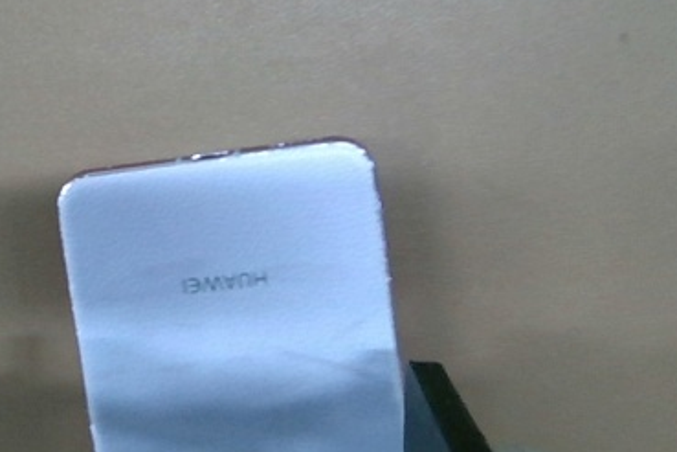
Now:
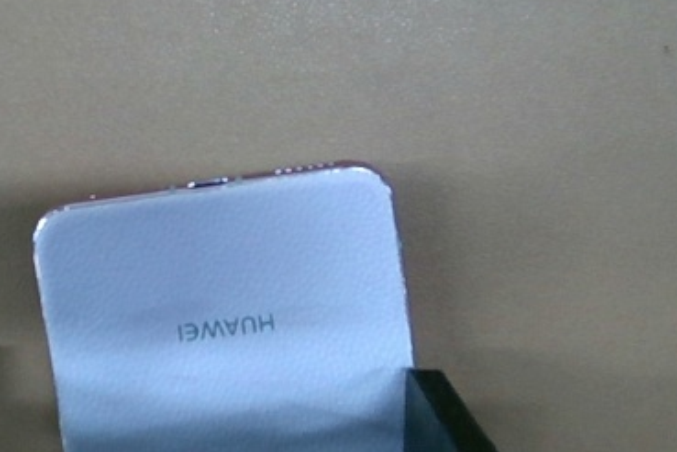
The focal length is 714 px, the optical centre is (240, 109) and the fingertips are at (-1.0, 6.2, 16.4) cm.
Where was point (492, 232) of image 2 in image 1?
[467, 200]
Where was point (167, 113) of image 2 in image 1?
[176, 94]
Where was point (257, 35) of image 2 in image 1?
[256, 24]
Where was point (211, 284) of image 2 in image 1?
[212, 243]
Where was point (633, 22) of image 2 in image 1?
[594, 13]
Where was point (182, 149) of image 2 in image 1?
[189, 127]
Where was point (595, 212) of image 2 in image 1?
[559, 182]
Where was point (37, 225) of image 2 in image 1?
[61, 191]
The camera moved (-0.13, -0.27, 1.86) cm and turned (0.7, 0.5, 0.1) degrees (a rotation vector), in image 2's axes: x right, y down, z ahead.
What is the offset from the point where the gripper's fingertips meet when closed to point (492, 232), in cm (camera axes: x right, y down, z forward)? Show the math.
Match in image 1: (467, 200)
Lens distortion: small
With the camera's turn undone = (467, 200) rotated by (-0.7, -0.5, -0.1) degrees = (461, 208)
Disparity in x = 461 - 492 = -31 px
Pixels from centre = 461 - 240 = 221 px
Depth = (focal length × move right - pixels from centre × move ahead) / disparity = (714 × (-0.13) - 221 × 1.86) / (-31) = (-92.82 - 411.06) / (-31) = -503.88 / (-31) = 16.3 cm
Right of the camera = (x - centre x) × depth / focal length = (492 - 240) × 16.3 / 714 = 5.8 cm
Down from the camera = (y - centre y) × depth / focal length = (232 - 109) × 16.3 / 714 = 2.8 cm
Offset = (right, down, depth) - fingertips = (5.8, 2.8, 16.3) - (-1.0, 6.2, 16.4) = (6.8, -3.4, -0.1) cm
Between the fingers? no
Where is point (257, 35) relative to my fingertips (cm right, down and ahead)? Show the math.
Match in image 1: (256, 24)
Lens distortion: small
With the camera's turn undone = (256, 24) rotated by (-0.7, -0.5, -0.1) degrees = (250, 33)
Disparity in x = 250 - 257 = -7 px, too small to triangulate
Estimated depth ≈ 15.7 cm
Right of the camera = (x - centre x) × depth / focal length = (257 - 240) × 15.7 / 714 = 0.4 cm
Down from the camera = (y - centre y) × depth / focal length = (35 - 109) × 15.7 / 714 = -1.6 cm
Offset = (right, down, depth) - fingertips = (0.4, -1.6, 15.7) - (-1.0, 6.2, 16.4) = (1.4, -7.8, -0.7) cm
Between the fingers? no
